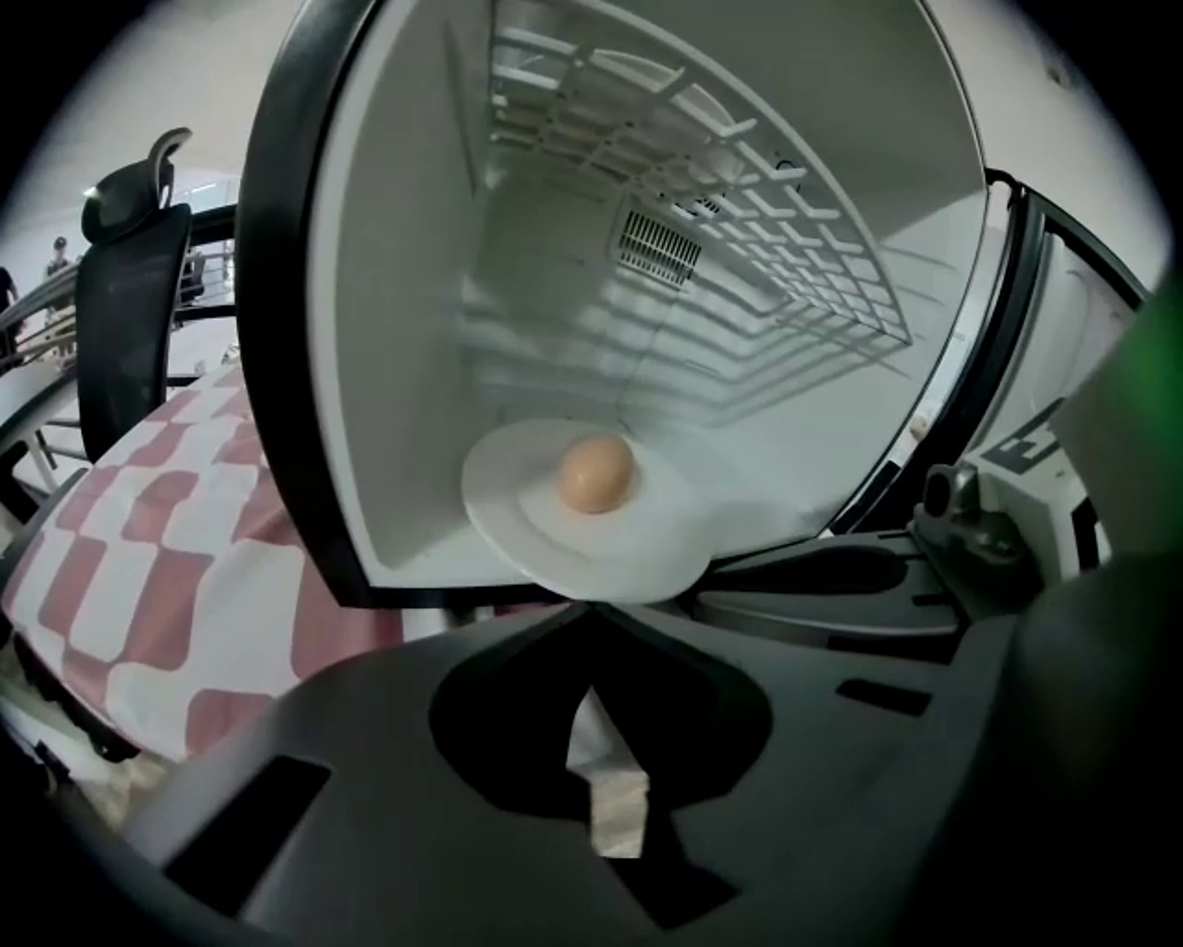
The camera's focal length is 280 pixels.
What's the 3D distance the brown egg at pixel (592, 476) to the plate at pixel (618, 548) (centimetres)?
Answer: 4.0 cm
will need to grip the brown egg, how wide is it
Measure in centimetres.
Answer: 4.0 cm
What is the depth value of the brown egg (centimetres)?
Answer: 14.2 cm
